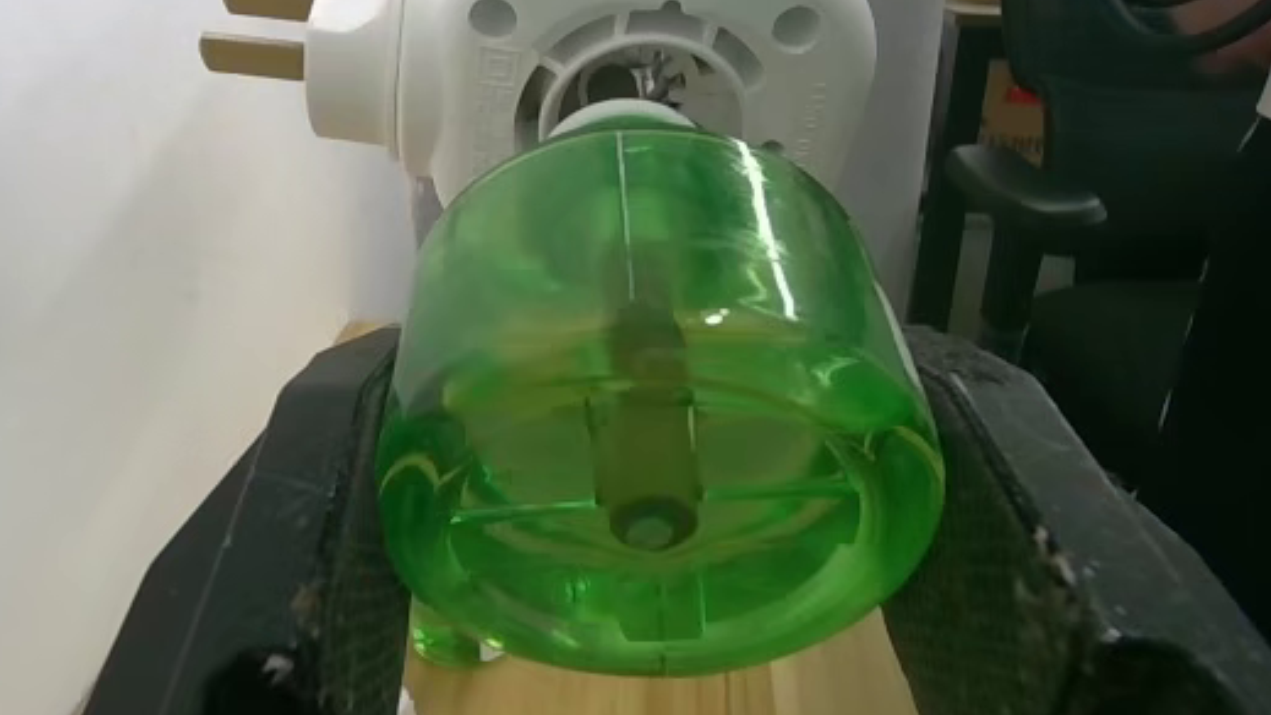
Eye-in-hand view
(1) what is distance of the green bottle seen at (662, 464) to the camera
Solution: 2.7 inches
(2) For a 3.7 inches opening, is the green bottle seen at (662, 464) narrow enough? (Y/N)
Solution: Y
